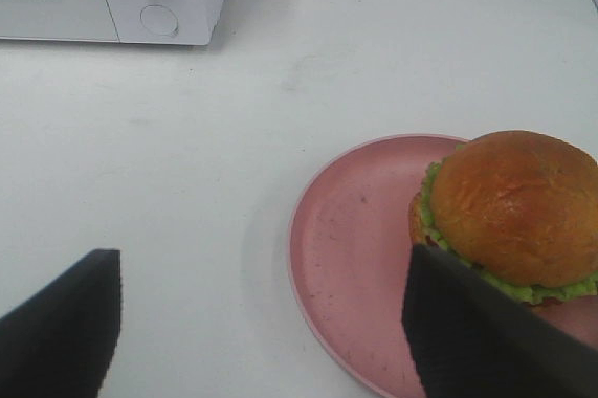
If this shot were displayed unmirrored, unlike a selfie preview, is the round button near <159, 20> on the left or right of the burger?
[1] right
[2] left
[2]
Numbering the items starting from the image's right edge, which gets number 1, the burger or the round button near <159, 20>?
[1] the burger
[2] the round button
[1]
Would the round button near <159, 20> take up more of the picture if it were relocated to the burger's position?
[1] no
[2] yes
[2]
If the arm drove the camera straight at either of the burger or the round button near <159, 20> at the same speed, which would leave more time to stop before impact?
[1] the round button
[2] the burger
[1]
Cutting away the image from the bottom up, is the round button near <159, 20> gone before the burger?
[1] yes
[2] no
[2]
